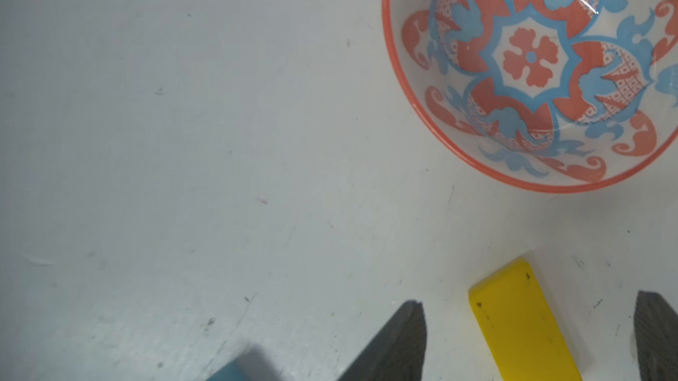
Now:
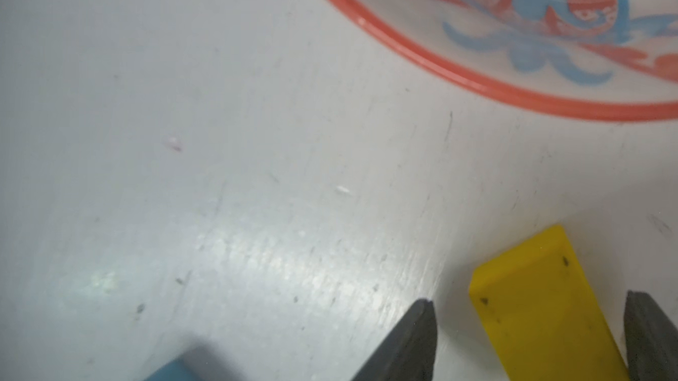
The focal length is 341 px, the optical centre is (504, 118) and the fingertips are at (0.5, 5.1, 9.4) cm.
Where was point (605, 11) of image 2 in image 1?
[547, 135]
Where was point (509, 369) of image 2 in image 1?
[493, 350]
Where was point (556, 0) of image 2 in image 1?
[522, 126]
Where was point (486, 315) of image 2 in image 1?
[479, 314]
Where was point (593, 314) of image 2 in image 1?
[545, 311]
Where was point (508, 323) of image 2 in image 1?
[494, 319]
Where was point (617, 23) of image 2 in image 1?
[553, 142]
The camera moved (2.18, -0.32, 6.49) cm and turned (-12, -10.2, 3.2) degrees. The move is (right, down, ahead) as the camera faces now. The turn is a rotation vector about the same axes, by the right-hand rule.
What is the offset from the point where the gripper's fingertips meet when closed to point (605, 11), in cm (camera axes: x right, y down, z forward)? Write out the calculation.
Same point in image 1: (547, 135)
Lens distortion: small, but non-square pixels can throw off triangulation
Depth by eye ≈ 9.5 cm
Right of the camera ≈ 2.8 cm
Down from the camera ≈ -2.8 cm
Offset = (right, down, depth) - fingertips = (2.8, -2.8, 9.5) - (0.5, 5.1, 9.4) = (2.3, -7.9, 0.1) cm
Between the fingers? no
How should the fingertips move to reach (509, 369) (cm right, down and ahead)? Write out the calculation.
Same point in image 1: (493, 350)
Lens distortion: small
With the camera's turn undone = (493, 350) rotated by (12, 10.2, -3.2) degrees = (562, 258)
Disparity in y = 258 - 369 = -111 px
Pixels from centre = 258 - 118 = 140 px
Depth = (focal length · move down - pixels from centre · move ahead) / disparity = (341 · (-0.32) - 140 · 6.49) / (-111) = (-109.12 - 908.6) / (-111) = -1017.72 / (-111) = 9.2 cm
Right of the camera ≈ 0.1 cm
Down from the camera ≈ 6.3 cm
Offset = (right, down, depth) - fingertips = (0.1, 6.3, 9.2) - (0.5, 5.1, 9.4) = (-0.4, 1.2, -0.2) cm
Between the fingers? yes
